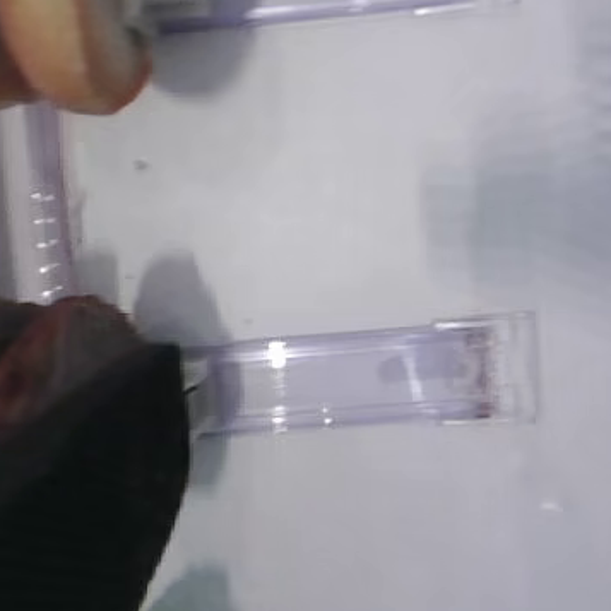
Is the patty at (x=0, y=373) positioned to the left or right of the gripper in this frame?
left

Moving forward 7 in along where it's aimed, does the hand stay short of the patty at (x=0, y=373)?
no

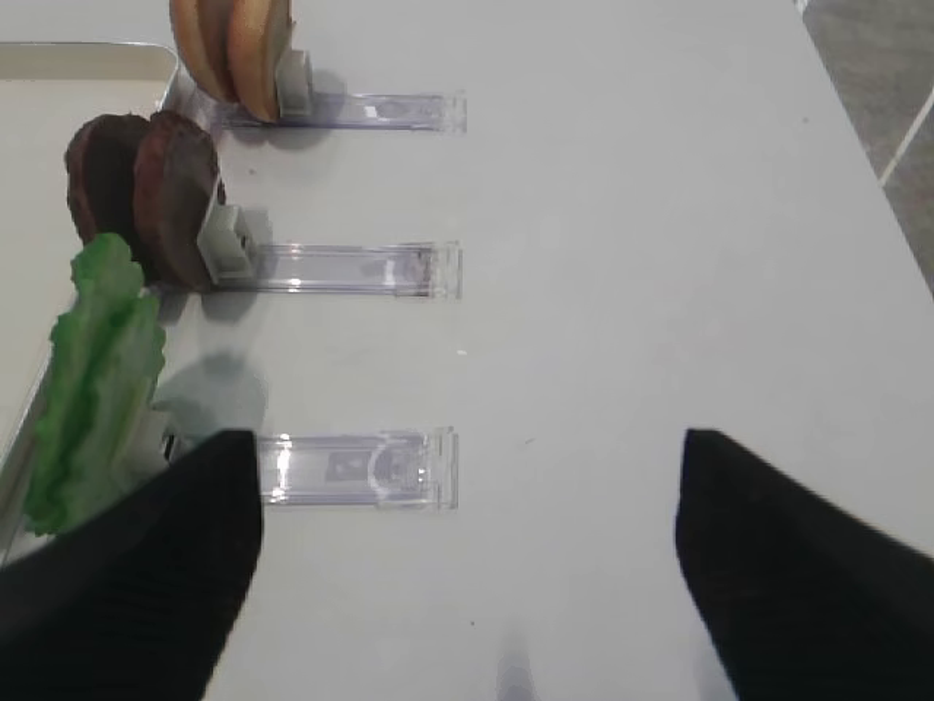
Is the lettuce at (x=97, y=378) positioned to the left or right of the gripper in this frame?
left

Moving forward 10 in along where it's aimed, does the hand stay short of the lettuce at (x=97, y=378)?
no

